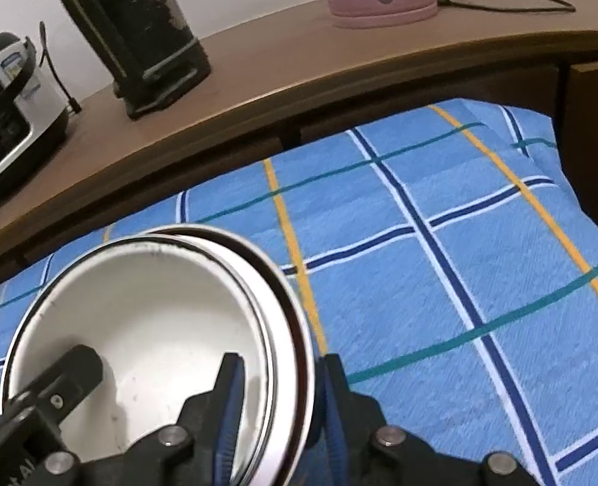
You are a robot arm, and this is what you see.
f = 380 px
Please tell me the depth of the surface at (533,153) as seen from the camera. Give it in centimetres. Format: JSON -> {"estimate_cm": 27.9}
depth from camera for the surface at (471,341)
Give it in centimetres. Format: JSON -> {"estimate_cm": 16.6}
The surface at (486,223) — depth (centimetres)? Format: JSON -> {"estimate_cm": 21.2}
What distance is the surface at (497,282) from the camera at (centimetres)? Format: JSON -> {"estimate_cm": 18.3}
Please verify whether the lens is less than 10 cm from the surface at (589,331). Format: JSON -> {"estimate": false}
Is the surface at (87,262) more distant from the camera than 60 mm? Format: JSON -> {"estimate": true}
